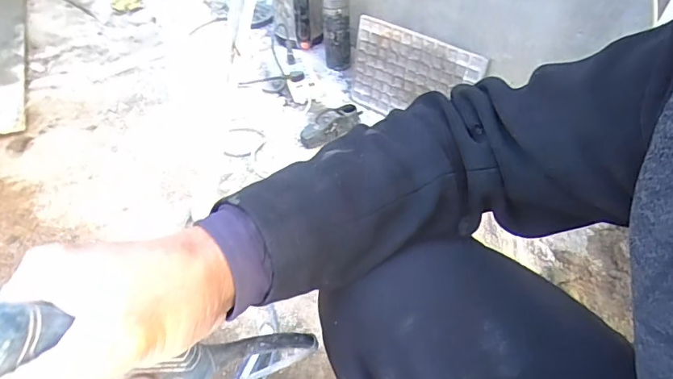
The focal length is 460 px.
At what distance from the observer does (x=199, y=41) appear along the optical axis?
1.326 m

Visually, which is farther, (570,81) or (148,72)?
(148,72)

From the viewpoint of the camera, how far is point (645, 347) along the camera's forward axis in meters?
0.254

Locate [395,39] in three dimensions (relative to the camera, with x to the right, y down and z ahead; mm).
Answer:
(128, -328, 999)

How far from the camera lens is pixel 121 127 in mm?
1119

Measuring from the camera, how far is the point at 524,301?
35.9 centimetres

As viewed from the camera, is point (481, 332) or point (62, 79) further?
point (62, 79)

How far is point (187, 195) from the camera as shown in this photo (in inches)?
37.71

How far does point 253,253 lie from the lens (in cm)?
24.5

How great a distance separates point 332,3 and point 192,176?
1.789 feet

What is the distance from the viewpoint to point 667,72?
21.4 cm

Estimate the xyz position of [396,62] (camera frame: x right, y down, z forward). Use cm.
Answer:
(13.6, -28.7, 103.4)

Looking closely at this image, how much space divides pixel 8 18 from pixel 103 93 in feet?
1.757

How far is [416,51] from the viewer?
99.4cm

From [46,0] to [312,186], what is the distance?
1.763m

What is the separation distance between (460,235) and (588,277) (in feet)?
1.812

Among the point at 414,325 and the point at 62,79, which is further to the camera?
the point at 62,79

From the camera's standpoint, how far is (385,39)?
100.9 cm

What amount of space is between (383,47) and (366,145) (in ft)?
2.548

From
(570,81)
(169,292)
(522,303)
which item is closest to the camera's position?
(169,292)

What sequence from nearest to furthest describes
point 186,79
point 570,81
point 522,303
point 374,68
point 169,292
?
point 169,292, point 570,81, point 522,303, point 374,68, point 186,79

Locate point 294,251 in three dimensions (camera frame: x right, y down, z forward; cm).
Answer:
(-2.4, 3.4, 25.5)

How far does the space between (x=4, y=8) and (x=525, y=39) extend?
158.7 centimetres
